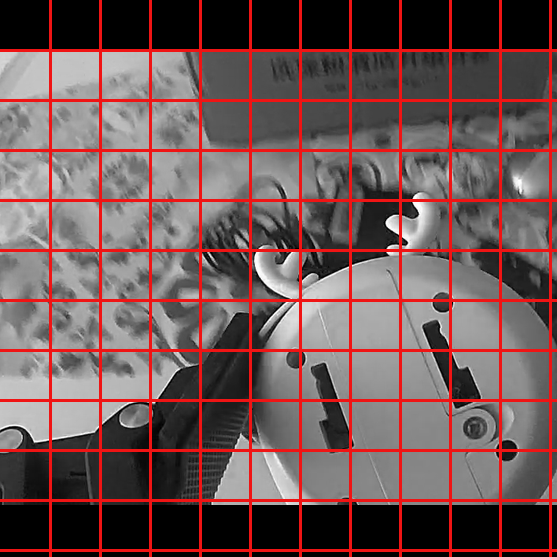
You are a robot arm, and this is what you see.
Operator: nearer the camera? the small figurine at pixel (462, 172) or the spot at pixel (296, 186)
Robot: the small figurine at pixel (462, 172)
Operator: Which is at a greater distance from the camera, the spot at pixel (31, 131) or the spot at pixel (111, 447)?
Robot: the spot at pixel (31, 131)
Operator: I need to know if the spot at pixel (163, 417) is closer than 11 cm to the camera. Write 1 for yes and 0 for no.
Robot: 1
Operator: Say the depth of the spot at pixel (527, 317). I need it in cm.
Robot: 9.0 cm
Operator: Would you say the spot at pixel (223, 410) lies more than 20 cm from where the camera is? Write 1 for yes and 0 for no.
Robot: 0
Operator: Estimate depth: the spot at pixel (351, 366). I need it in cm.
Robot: 9.7 cm
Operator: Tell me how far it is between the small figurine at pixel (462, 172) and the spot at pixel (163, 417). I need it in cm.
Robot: 21.1 cm
